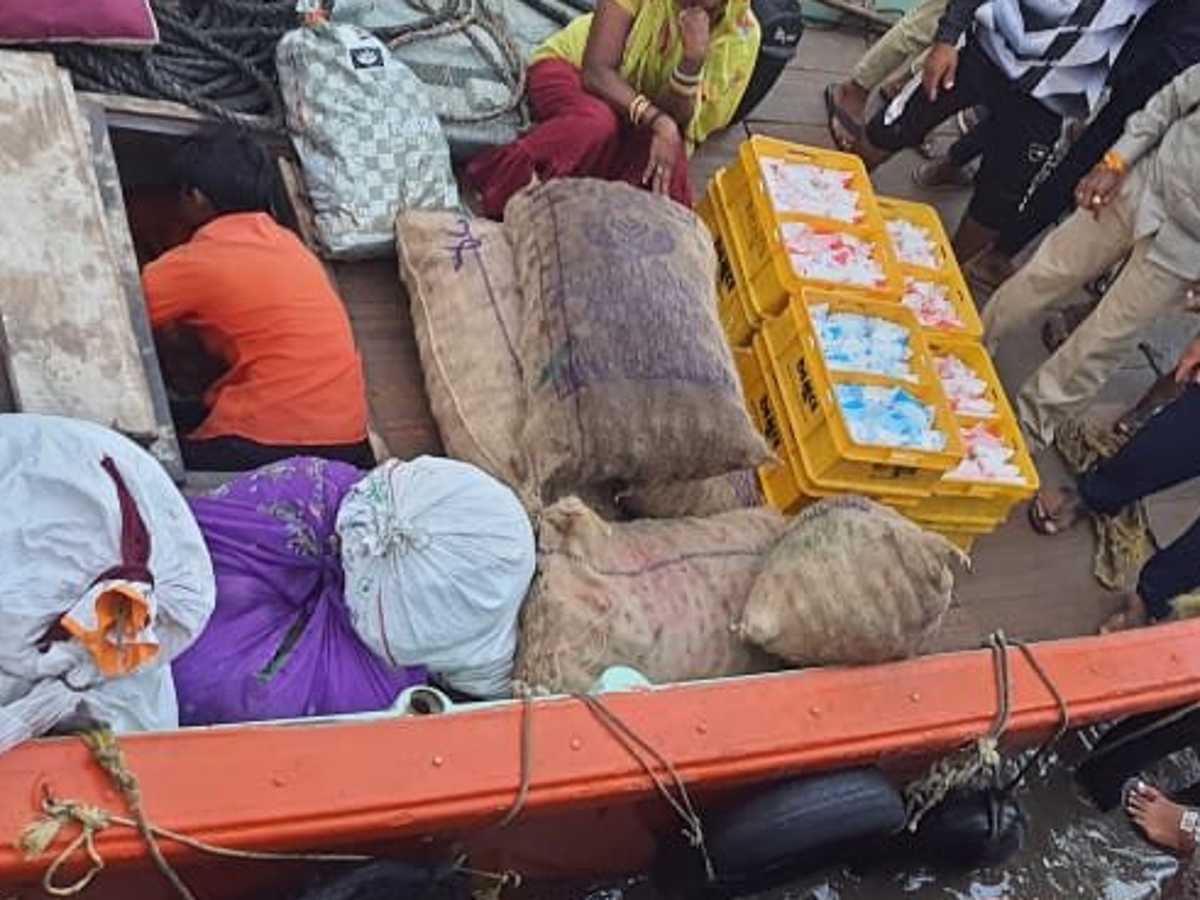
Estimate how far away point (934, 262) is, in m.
4.859
